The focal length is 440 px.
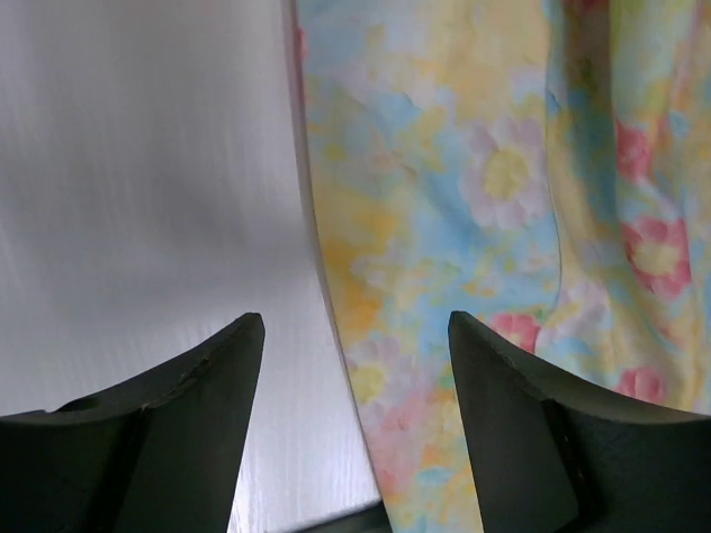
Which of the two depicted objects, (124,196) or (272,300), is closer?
(124,196)

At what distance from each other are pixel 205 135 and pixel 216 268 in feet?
0.160

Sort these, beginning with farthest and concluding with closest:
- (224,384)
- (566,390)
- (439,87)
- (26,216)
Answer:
(439,87), (26,216), (224,384), (566,390)

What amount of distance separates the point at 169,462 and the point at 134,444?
0.55 inches

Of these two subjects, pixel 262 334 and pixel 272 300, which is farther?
pixel 272 300

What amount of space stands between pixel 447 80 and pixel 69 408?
0.554ft

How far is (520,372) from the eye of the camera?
9.2 centimetres

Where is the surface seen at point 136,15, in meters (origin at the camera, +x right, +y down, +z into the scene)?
(-0.068, -0.078, 0.138)

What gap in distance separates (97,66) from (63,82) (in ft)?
0.036

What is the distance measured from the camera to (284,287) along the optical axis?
182 millimetres

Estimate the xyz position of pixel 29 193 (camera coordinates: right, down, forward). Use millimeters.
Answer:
(-105, -23, 142)

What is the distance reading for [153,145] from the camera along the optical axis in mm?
150

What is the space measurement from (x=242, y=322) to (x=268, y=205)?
2.15 inches

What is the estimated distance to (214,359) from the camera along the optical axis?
10.2 centimetres

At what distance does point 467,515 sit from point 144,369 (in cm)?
21.1

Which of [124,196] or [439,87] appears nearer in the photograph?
[124,196]

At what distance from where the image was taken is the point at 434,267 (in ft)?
0.667

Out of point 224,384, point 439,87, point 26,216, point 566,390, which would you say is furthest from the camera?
point 439,87

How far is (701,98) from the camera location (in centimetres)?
23.0

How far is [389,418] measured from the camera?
22.3 centimetres

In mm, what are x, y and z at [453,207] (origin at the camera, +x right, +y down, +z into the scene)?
(44, -27, 198)

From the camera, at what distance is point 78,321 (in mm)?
158

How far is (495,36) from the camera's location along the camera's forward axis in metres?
0.181
